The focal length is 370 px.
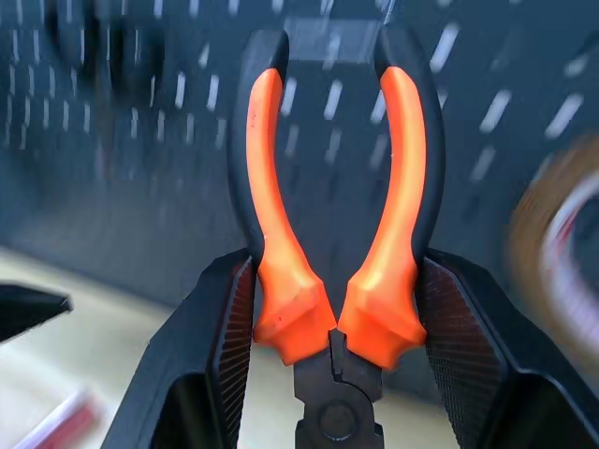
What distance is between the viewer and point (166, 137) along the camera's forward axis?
20.8 centimetres

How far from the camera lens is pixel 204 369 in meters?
0.06

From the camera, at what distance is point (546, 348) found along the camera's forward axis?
0.202 ft

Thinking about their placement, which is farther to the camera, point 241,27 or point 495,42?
point 241,27

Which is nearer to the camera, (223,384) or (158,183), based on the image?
(223,384)

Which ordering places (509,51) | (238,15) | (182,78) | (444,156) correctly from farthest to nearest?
(182,78) → (238,15) → (509,51) → (444,156)

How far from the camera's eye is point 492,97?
0.14 meters

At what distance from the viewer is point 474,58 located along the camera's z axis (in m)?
0.13

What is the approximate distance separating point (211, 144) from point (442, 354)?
6.23 inches

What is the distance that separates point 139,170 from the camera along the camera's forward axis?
22.8 centimetres

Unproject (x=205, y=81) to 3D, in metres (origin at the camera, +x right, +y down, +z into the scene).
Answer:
(-0.045, -0.072, 0.184)

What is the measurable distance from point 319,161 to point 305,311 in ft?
0.35

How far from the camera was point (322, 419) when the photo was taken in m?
0.08

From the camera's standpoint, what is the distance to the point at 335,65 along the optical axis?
0.15m

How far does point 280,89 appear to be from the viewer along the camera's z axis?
0.09 meters

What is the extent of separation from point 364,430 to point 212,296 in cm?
4.4

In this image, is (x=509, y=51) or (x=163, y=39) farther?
(x=163, y=39)

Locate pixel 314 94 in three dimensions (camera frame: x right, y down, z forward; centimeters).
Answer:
(0.8, -5.8, 16.4)

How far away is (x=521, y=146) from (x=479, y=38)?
1.74 inches

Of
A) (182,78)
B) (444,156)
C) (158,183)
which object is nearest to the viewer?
(444,156)

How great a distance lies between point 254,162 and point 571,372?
73 millimetres

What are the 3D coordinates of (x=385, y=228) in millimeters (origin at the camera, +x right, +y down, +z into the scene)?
(21, 1, 87)

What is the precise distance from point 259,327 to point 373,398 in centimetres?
3.0
